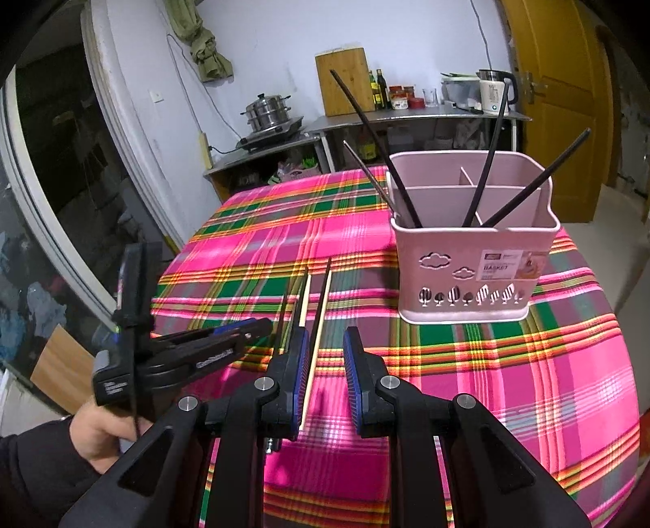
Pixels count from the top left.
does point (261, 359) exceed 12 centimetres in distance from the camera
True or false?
True

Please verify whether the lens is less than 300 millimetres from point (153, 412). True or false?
True

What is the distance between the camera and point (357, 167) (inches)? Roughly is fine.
Roughly 58 inches.

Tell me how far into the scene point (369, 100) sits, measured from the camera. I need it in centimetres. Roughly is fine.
I'd estimate 121 centimetres.

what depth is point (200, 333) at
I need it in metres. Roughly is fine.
That's 0.22 metres.

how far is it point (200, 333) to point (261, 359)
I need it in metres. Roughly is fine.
Around 0.07 metres, point to point.

